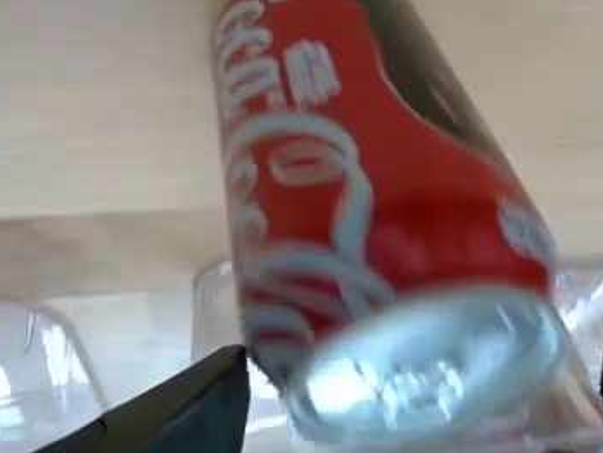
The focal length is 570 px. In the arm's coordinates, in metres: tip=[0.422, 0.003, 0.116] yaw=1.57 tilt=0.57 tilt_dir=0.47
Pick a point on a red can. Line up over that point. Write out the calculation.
Red can: at (370, 213)
Spot straight below the gripper: (416, 378)
Offset right in the image ≈ -0.004 m
Offset up in the image ≈ 0.029 m
Image right, in the arm's axes = (cos(yaw), sin(yaw)) = (cos(1.57), sin(1.57)) = (0.001, 1.000)
Image up, in the arm's axes = (-sin(yaw), cos(yaw)) = (-1.000, 0.001)
Move = offset right * image right + offset up * image up = -0.004 * (0.001, 1.000) + 0.029 * (-1.000, 0.001) = (-0.029, -0.004) m
New position = tip + move = (0.422, 0.003) + (-0.029, -0.004) = (0.393, -0.001) m
Distance to move = sqrt((-0.029)^2 + (-0.004)^2) = 0.029 m
Lined up already (within 0.02 m)? 0.029 >= 0.02, so no
